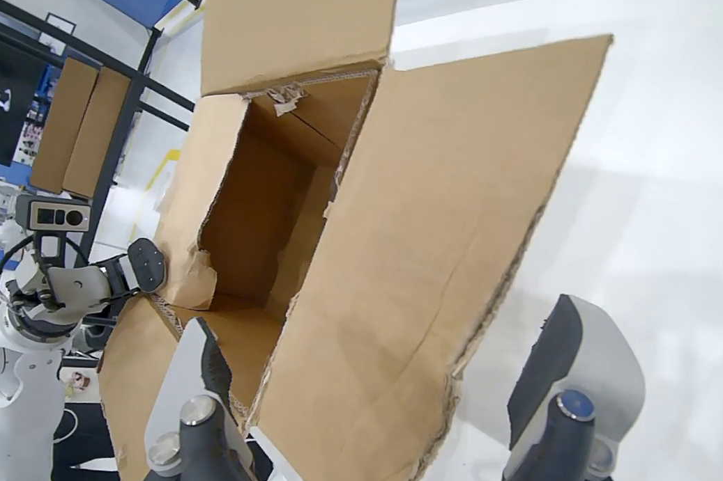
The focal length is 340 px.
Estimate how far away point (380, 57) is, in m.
0.19
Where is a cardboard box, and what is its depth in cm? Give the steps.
Pixel: (76, 82)
Edge pixels: (46, 120), (78, 130)
Span in pixels = sqrt((78 - 46)^2 + (130 - 120)^2) = 34 px
Actual span ≈ 7.1 cm
Depth = focal length * actual span / span in pixels = 340 * 7.1 / 34 = 71.0 cm
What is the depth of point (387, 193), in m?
0.17
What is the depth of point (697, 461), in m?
0.20
